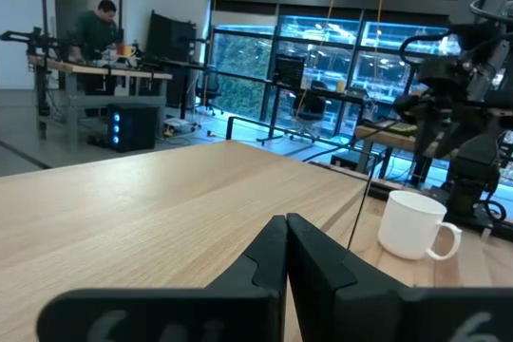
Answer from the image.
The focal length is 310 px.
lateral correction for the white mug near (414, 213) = Right.
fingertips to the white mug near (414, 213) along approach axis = 0.325 m.
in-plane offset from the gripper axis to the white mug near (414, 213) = 0.232 m right / 0.161 m down.
